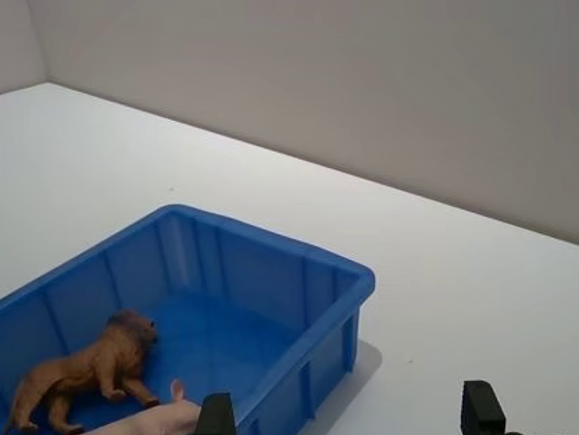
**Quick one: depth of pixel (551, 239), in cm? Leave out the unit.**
47.8

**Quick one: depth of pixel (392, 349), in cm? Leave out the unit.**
37.6

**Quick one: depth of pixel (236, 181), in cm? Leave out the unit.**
60.4

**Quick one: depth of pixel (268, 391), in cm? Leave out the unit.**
25.9

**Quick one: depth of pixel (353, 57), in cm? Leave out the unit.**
55.2

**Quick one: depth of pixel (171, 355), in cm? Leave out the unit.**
37.6

